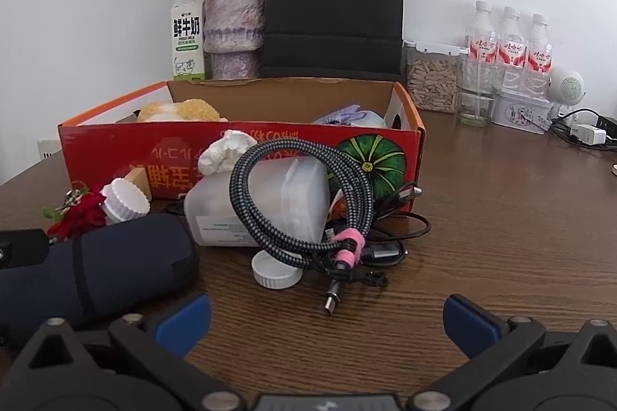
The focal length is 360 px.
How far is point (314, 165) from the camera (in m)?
0.232
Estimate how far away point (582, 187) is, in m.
0.354
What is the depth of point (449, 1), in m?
0.604
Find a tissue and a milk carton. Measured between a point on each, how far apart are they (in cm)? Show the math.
Tissue: pixel (224, 153), depth ≈ 22.3 cm
Milk carton: pixel (186, 12), depth ≈ 62.7 cm
Difference across the image ≈ 44.3 cm
Depth difference = 62.7 - 22.3 = 40.4 cm
Straight-line distance = √(difference across the image² + depth difference²) = √(44.3² + 40.4²) = 60.0 cm
